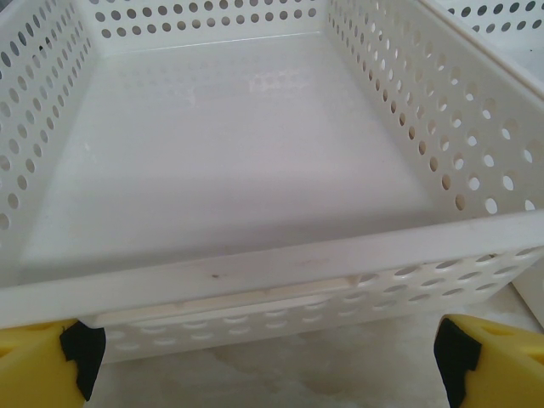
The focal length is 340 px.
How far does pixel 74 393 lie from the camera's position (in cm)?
8.3

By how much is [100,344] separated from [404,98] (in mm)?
209

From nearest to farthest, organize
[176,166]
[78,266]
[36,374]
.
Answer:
[36,374], [78,266], [176,166]

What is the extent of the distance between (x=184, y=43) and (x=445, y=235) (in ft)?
1.094

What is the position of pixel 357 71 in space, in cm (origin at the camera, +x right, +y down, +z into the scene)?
(7.6, -11.2, 27.6)

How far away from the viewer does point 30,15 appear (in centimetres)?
23.3

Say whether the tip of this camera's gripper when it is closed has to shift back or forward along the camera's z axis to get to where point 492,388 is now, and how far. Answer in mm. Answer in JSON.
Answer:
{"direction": "back", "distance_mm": 22}

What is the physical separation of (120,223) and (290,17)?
10.66 inches

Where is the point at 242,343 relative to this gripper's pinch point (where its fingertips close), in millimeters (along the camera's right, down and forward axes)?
(-11, 27, 56)

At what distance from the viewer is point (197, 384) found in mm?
139

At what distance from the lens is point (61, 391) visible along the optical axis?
0.078m

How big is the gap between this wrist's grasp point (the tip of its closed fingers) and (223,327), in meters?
0.038

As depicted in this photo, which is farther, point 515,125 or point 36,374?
point 515,125

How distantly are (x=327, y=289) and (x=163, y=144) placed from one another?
0.580 feet

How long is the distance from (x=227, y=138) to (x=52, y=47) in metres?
0.156

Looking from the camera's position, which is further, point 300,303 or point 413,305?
point 413,305

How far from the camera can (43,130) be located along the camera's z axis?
225mm

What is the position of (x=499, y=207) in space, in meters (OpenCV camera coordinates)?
(0.101, 0.000, 0.143)

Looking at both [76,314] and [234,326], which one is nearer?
[76,314]

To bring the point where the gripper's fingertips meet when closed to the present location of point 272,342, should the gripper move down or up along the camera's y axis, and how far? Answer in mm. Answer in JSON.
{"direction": "down", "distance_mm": 26}

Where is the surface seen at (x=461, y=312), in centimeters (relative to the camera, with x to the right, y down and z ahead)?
(9.0, 4.9, 15.3)

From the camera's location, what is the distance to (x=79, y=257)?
180mm

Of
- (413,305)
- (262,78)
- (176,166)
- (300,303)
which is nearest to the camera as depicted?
(300,303)

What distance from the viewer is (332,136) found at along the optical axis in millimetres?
236

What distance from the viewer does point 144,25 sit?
1.064 feet

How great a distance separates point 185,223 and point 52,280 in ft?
0.243

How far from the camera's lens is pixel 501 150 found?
5.49 inches
